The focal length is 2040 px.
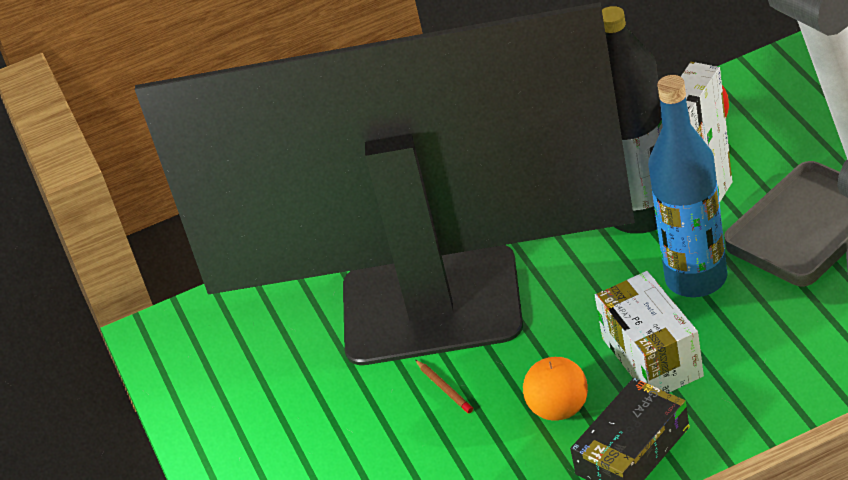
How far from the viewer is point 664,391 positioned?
2286 mm

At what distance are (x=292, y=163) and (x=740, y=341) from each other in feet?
1.85

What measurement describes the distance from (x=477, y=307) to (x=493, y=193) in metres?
0.17

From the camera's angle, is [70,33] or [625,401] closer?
[625,401]

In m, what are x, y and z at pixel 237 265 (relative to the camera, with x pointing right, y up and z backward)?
(-0.225, -0.031, -2.456)

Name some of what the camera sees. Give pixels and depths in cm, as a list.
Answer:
- box (630,434): 224.9 cm
- tray (795,226): 250.4 cm

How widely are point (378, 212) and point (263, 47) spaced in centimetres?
162.4

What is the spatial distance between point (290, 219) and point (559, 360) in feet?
1.19

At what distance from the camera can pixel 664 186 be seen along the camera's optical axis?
2.34 meters

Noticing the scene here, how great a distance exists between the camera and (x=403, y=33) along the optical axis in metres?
4.09

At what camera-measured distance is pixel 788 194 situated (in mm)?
2548

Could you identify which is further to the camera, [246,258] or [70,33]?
[70,33]

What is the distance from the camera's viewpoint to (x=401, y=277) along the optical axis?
2.45 m

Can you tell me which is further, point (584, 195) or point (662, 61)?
point (662, 61)

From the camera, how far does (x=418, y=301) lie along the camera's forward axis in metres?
2.47

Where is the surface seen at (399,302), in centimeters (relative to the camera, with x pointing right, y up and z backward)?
(-3.0, -7.7, -252.4)

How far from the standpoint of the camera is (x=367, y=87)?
2.28m

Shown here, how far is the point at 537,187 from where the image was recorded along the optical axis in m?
2.40
